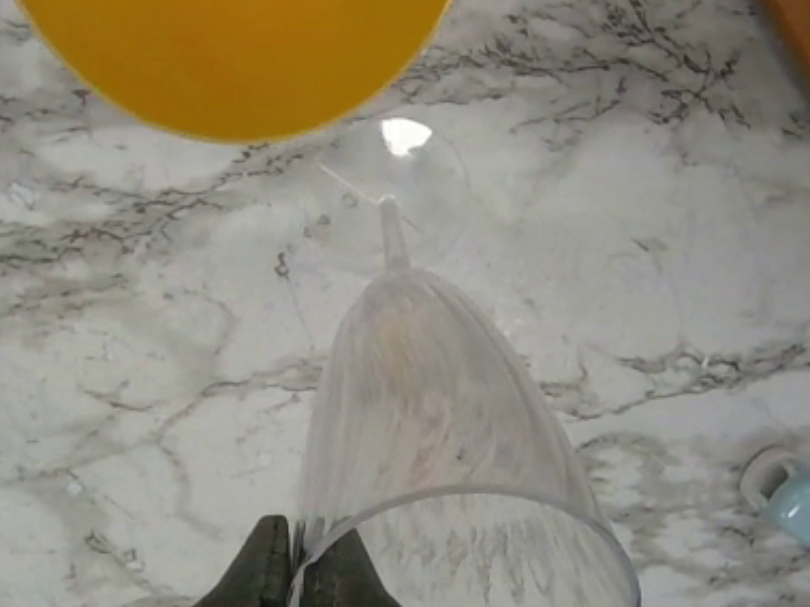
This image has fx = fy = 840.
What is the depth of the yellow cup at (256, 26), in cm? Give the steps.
Physical span: about 6.9 cm
Endpoints: (35, 26), (434, 26)
Span in the image = 434 - 35 = 399 px
Depth = focal length * physical span / span in the image = 840 * 6.9 / 399 = 14.5 cm
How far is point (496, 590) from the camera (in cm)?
15.5
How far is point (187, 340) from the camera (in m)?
0.336
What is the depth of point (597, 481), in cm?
38.1
